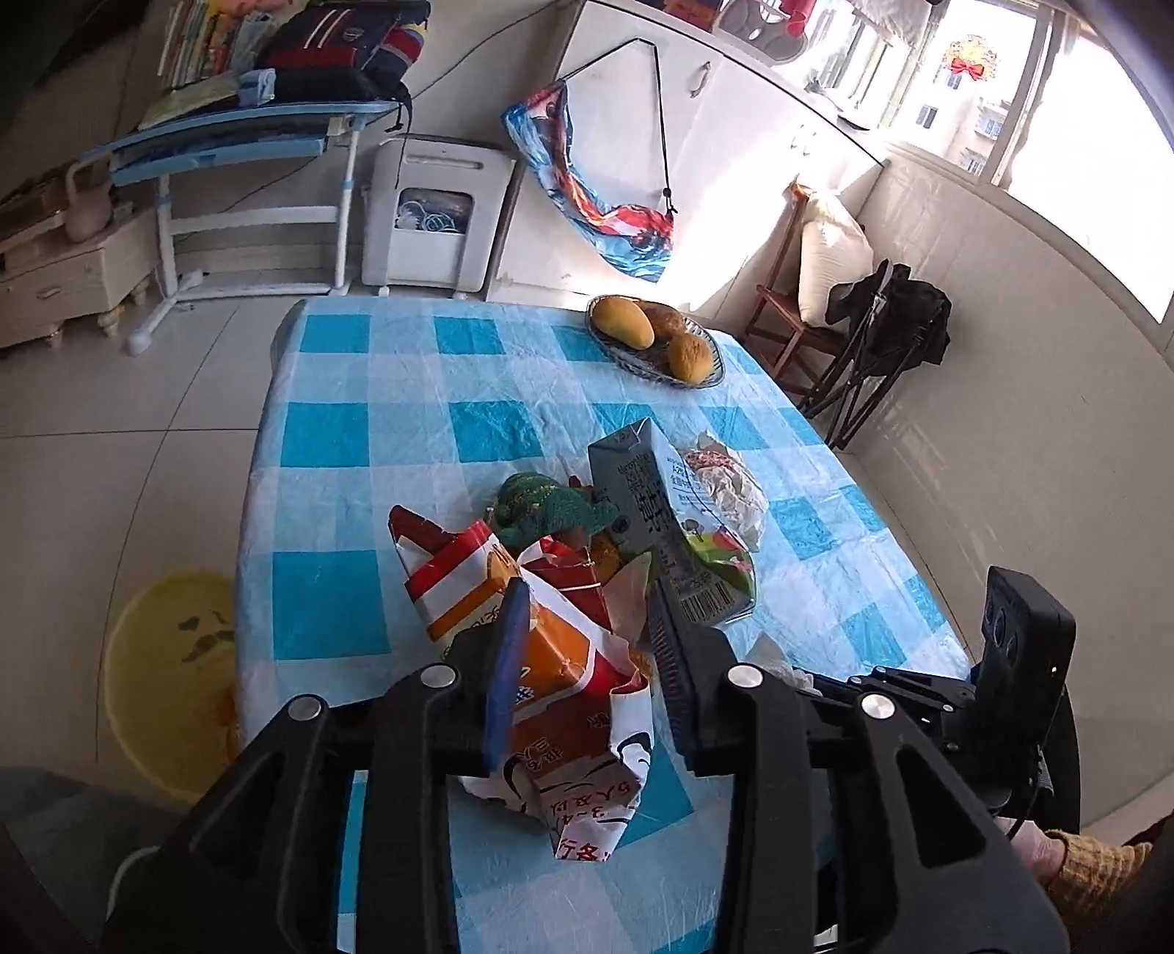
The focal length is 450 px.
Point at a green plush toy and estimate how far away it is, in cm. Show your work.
Pixel: (532, 508)
Endpoints: (495, 504), (593, 535)
Size in the image = sqrt((593 - 495)^2 + (535 - 504)^2) = 103 px
True size ≈ 5.2 cm
Distance = focal length * true size / size in the image = 450 * 5.2 / 103 = 22.7 cm
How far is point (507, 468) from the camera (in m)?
0.276
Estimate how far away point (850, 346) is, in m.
1.155
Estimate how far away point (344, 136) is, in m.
0.758
